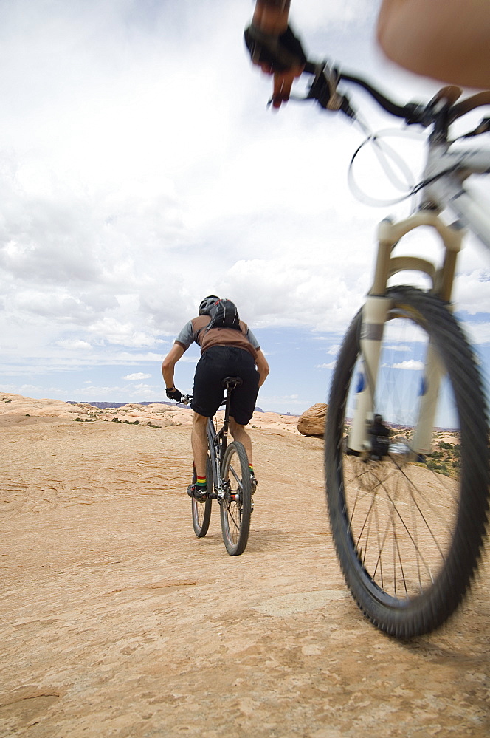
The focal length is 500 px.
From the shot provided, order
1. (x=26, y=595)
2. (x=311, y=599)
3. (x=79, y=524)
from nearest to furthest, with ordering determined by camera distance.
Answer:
(x=311, y=599) < (x=26, y=595) < (x=79, y=524)

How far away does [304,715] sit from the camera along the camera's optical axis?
41.6 inches

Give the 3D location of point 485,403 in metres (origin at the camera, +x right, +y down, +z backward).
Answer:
(0.55, 0.08, -1.15)

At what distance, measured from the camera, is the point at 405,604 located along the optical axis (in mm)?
1363

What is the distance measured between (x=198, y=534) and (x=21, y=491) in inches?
169

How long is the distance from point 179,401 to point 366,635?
3208mm

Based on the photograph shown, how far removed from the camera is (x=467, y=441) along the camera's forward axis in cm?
114

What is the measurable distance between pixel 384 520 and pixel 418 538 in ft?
1.14

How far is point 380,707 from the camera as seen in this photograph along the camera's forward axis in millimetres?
1067

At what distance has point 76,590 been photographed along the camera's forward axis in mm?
2668

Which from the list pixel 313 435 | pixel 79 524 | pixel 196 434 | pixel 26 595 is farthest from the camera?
pixel 313 435

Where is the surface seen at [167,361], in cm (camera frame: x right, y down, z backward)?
(-66, -6, -425)

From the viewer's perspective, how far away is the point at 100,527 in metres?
5.69

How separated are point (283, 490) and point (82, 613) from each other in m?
6.26

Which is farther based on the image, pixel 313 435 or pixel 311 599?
pixel 313 435

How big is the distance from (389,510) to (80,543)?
3691 millimetres

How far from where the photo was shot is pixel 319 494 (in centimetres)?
807

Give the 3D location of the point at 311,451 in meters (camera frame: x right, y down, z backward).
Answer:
(1.67, 2.07, -12.71)

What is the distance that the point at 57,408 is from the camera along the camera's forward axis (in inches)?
1149

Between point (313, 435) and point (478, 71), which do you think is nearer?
point (478, 71)

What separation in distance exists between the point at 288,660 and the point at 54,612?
1299 mm

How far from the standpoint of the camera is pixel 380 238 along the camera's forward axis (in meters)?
1.69
